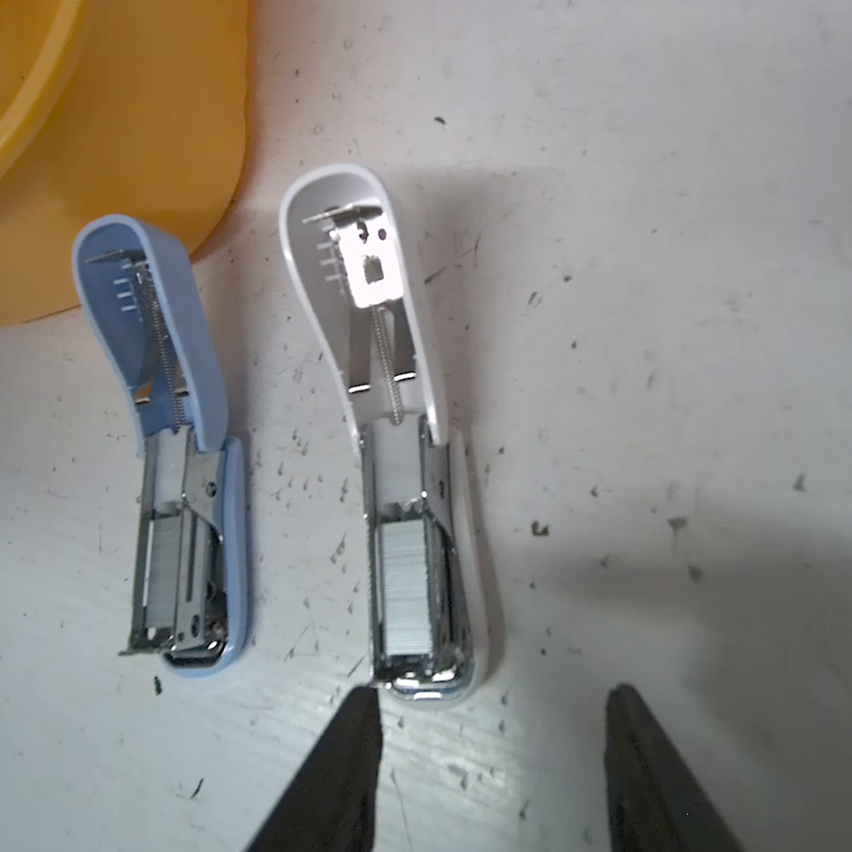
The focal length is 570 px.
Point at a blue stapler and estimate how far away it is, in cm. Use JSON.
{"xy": [133, 267], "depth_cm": 15.1}
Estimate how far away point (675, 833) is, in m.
0.06
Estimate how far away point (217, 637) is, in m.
0.15
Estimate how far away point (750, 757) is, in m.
0.11
